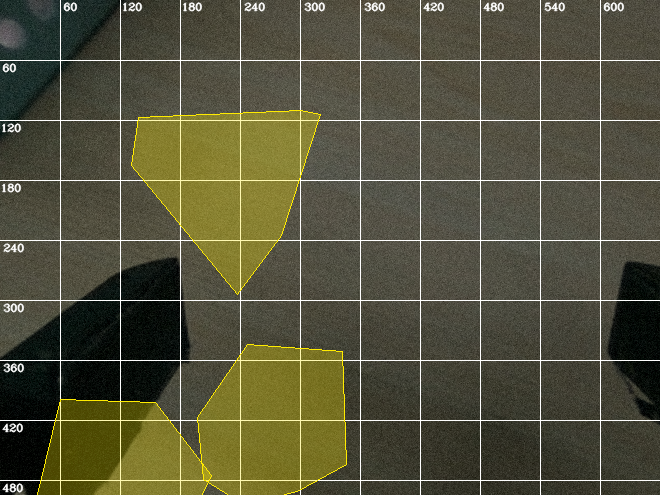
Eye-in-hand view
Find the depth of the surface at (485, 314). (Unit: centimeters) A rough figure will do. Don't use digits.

thirteen centimetres

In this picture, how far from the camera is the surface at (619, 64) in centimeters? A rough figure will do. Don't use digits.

sixteen centimetres

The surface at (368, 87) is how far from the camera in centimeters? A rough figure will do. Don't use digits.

sixteen centimetres

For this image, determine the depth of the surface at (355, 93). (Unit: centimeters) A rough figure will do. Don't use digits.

sixteen centimetres

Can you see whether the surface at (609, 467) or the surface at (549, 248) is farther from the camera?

the surface at (549, 248)

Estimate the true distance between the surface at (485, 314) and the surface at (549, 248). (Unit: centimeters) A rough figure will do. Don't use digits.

three centimetres

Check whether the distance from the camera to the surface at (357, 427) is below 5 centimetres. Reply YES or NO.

NO

